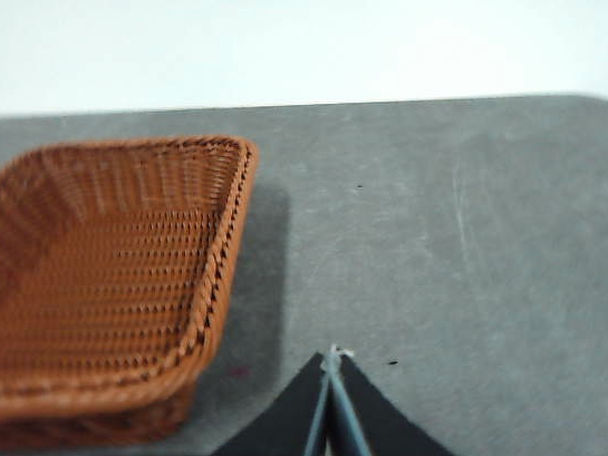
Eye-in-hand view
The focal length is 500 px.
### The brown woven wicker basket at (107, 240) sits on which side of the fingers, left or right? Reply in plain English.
The side of the gripper that the brown woven wicker basket at (107, 240) is on is the left.

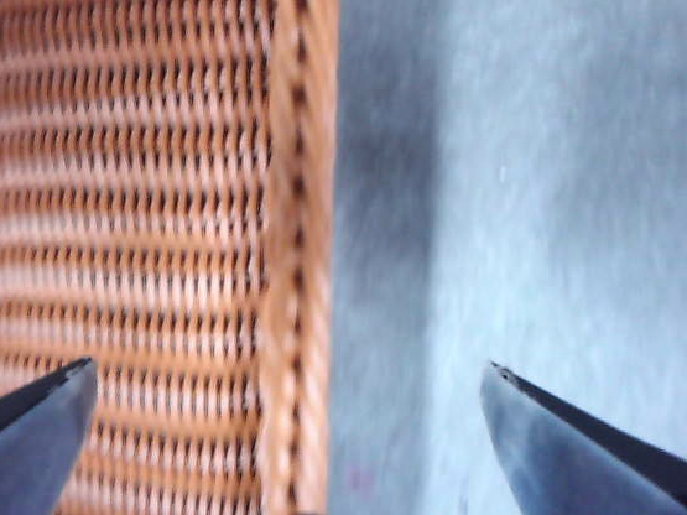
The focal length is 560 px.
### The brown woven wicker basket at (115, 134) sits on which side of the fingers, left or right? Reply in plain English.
The side of the gripper that the brown woven wicker basket at (115, 134) is on is the left.

